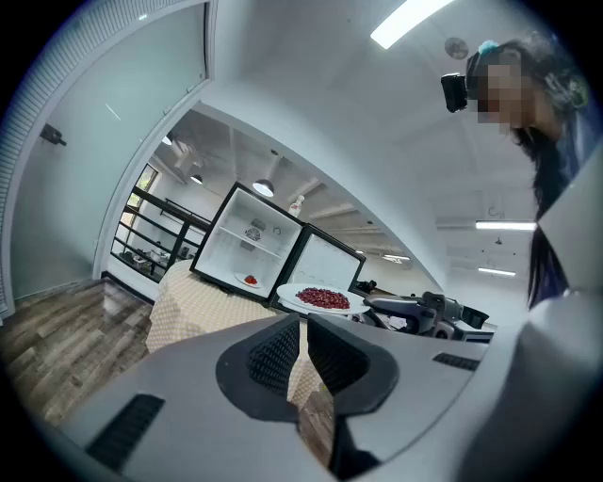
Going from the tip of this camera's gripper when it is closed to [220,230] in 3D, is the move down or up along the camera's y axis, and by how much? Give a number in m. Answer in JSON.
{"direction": "up", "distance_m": 0.115}

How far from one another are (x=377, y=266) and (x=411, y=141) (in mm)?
4675

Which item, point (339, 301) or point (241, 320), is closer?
point (339, 301)

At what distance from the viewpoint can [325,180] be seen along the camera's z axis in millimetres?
1824

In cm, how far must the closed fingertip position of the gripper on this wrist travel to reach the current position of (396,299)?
15.5

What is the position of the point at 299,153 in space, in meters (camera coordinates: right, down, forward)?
(-0.044, -1.060, 1.550)

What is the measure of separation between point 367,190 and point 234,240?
1.982 metres

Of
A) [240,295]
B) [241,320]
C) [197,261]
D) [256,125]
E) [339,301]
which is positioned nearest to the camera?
[339,301]

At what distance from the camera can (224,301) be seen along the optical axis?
0.548m

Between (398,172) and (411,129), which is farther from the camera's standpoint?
(398,172)

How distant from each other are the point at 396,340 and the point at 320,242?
0.686 m

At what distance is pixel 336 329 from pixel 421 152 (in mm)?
3277

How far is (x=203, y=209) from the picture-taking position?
4.407m

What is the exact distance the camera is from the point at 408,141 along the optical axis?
6.123 feet

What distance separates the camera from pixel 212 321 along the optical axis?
1.257 ft

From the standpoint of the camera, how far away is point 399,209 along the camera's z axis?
7.570ft

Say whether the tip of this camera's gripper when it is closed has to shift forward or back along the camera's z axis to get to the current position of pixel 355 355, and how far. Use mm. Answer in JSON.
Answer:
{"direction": "back", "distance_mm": 51}

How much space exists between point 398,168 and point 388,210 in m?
0.963

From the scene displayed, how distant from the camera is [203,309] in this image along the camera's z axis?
41.8 centimetres

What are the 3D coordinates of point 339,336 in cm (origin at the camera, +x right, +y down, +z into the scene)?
(2.1, 5.5, 7.3)

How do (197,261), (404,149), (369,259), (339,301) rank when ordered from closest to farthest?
(339,301), (197,261), (404,149), (369,259)

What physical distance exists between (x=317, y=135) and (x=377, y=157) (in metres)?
1.147

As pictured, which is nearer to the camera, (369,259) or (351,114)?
(351,114)

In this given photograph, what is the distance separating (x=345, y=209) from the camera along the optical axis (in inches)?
178.92

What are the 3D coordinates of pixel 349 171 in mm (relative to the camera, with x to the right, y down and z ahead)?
(654, -995, 1844)

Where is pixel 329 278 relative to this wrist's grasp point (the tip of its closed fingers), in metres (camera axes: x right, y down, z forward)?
(0.136, 0.144, 0.642)

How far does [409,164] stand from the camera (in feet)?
7.497
